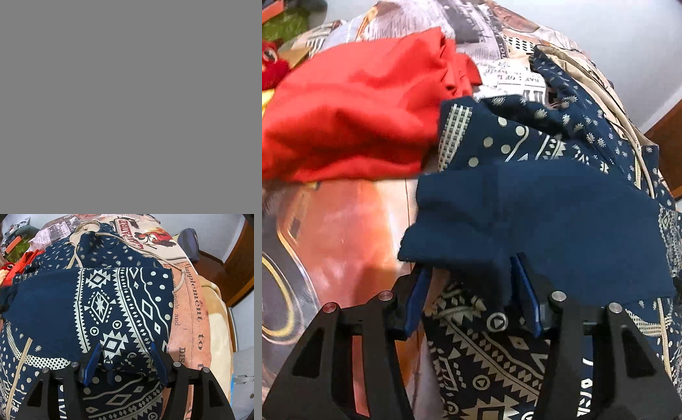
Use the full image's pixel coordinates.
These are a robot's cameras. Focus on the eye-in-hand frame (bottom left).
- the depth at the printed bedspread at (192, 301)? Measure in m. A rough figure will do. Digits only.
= 0.15
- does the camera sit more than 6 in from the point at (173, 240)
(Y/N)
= Y
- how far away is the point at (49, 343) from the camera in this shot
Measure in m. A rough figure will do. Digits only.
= 0.10
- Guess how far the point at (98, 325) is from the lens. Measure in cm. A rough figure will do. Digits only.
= 12
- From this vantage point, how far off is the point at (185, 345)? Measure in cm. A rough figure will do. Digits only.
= 12
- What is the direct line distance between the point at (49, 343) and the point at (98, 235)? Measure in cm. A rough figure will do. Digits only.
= 22
